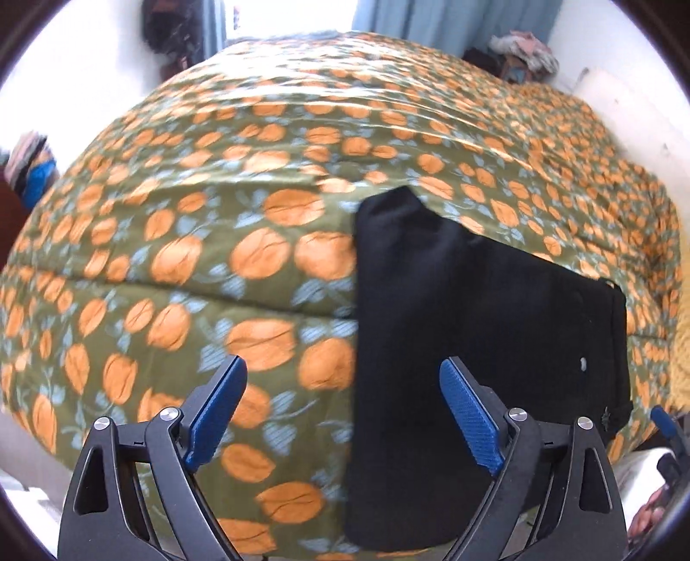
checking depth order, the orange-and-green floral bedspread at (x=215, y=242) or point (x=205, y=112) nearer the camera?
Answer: orange-and-green floral bedspread at (x=215, y=242)
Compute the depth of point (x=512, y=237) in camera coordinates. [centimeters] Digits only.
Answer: 28.3
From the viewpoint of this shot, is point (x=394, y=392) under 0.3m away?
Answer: yes
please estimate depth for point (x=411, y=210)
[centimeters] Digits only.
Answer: 20.8
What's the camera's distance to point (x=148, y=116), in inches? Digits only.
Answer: 13.7
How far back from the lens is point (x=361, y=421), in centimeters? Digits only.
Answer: 15.0
